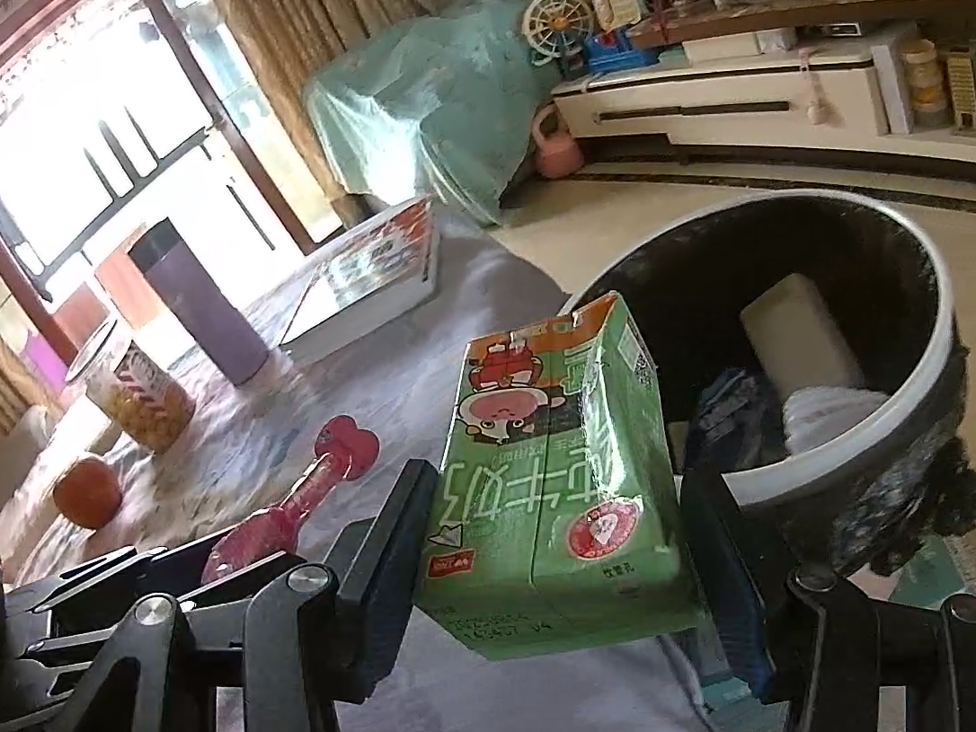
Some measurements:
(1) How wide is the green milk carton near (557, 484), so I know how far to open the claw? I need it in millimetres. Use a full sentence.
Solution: The green milk carton near (557, 484) is roughly 49mm across.
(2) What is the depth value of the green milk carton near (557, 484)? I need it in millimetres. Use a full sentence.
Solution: The green milk carton near (557, 484) appears at a camera distance of 103mm.
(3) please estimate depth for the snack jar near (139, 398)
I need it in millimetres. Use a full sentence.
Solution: In this image, the depth of the snack jar near (139, 398) is roughly 453mm.
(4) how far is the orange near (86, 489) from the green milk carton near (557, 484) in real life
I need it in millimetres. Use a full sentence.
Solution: The vector from the green milk carton near (557, 484) to the orange near (86, 489) has a length of 601mm.
